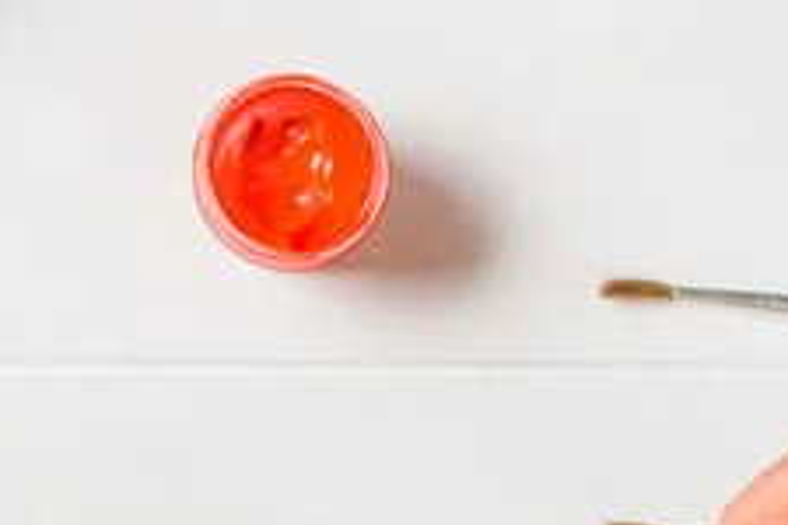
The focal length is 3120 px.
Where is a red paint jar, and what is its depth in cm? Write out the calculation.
Location: (292, 173)
Edge pixels: (204, 131), (379, 215)
Apparent size = sqrt((379 - 204)^2 + (215 - 131)^2) = 194 px
Actual size: about 3.9 cm
Distance = focal length * actual size / apparent size = 3120 * 3.9 / 194 = 62.7 cm
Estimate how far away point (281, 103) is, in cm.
61.8
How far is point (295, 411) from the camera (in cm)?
63.1
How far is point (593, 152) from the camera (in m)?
0.64
